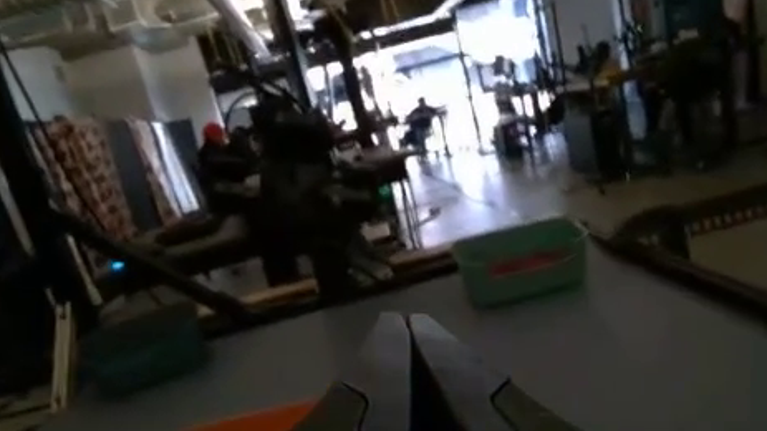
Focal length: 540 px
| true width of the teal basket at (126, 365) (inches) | 6.0 |
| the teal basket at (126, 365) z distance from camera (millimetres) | 657 |
